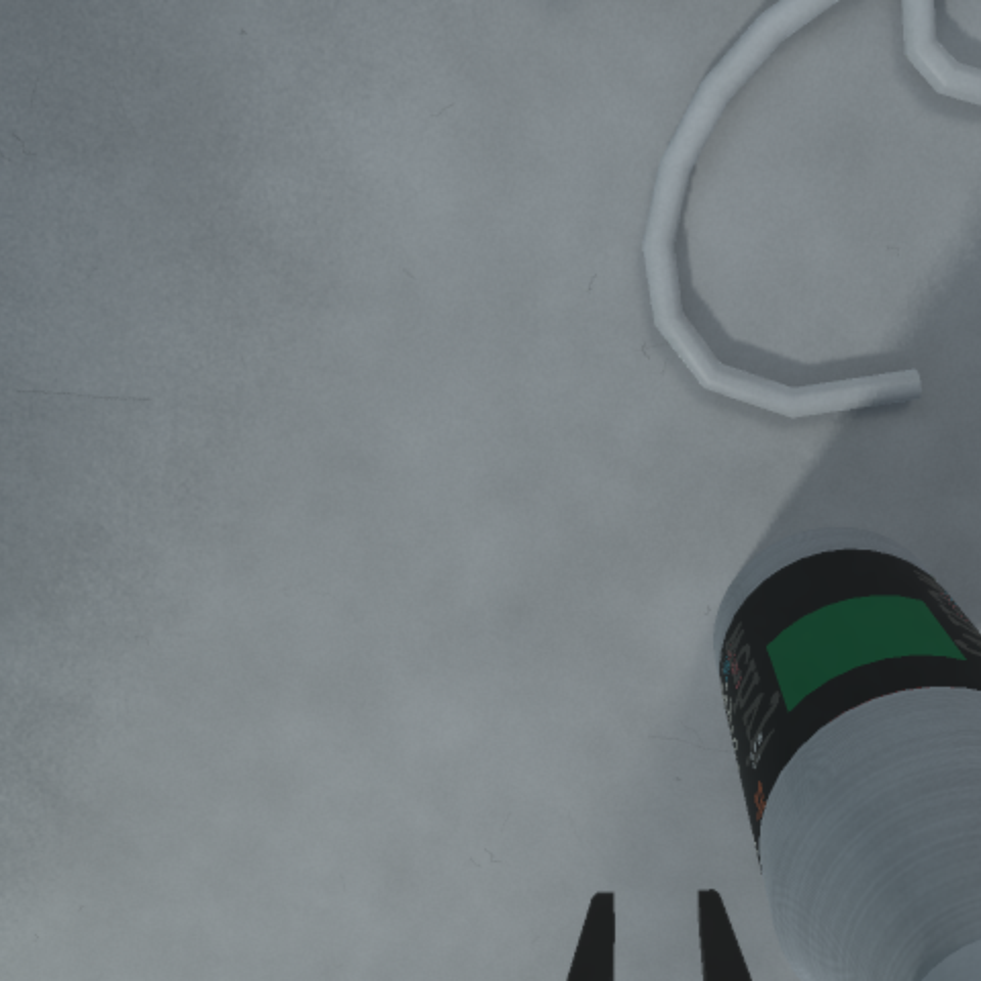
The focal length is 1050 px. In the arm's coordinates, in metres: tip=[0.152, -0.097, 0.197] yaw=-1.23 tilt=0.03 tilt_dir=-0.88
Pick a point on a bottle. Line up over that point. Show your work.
Bottle: pixel (908, 779)
Spot straight below the gripper: (631, 539)
Error right in the picture ≈ 0.037 m
Error up in the picture ≈ -0.004 m
Picture right, in the arm's axes = (cos(yaw), sin(yaw)) = (cos(-1.23), sin(-1.23)) = (0.334, -0.942)
Picture up, in the arm's axes = (-sin(yaw), cos(yaw)) = (0.942, 0.334)
Move = error right × picture right + error up × picture up = 0.037 × (0.334, -0.942) + (-0.004) × (0.942, 0.334) = (0.009, -0.036) m
Goal = tip + move = (0.152, -0.097) + (0.009, -0.036) = (0.161, -0.133) m
Length of the move = √(0.009² + (-0.036)²) = 0.037 m
Lined up before moving (within 0.02 m)? 0.037 ≥ 0.02, so no
